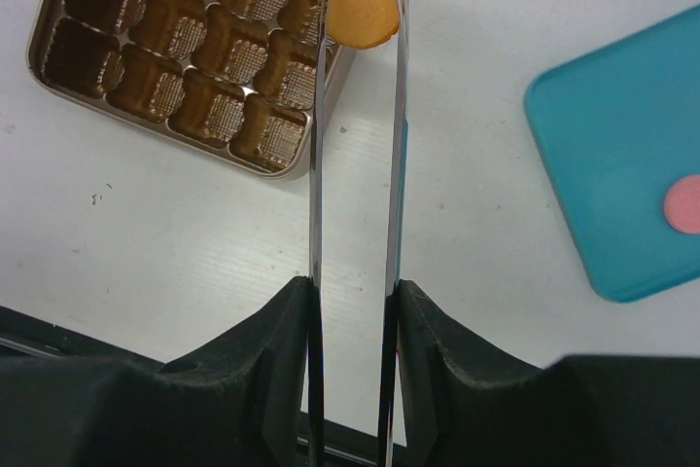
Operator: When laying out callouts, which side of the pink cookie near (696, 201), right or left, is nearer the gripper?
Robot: Left.
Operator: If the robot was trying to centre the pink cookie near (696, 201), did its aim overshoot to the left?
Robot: Yes.
